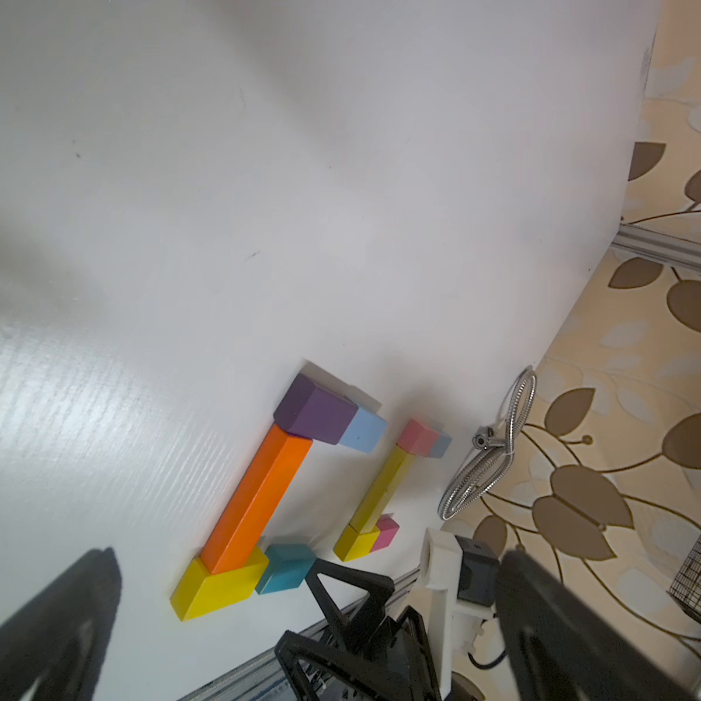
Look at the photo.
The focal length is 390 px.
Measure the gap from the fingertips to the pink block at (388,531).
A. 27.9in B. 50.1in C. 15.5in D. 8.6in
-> C
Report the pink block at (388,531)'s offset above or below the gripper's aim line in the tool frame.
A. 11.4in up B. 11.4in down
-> B
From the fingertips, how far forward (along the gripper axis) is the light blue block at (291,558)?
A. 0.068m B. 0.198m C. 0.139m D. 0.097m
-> C
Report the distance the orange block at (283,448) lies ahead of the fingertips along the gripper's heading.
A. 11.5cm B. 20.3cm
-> A
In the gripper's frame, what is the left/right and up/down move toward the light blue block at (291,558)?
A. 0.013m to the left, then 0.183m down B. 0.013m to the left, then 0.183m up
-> A
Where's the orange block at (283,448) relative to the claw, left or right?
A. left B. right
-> A
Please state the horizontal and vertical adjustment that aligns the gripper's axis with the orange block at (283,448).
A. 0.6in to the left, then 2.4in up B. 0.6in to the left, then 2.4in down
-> B
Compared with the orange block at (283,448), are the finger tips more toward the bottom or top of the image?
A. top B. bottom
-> B
